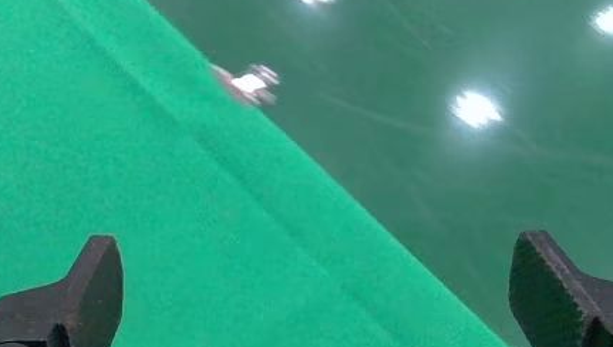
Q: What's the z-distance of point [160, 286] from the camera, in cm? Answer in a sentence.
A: I'd estimate 54.3 centimeters.
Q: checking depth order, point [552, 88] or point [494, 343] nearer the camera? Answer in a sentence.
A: The nearer one is point [494, 343].
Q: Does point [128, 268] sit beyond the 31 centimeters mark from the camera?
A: Yes.
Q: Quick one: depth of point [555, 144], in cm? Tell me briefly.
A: Around 63.7 centimeters.
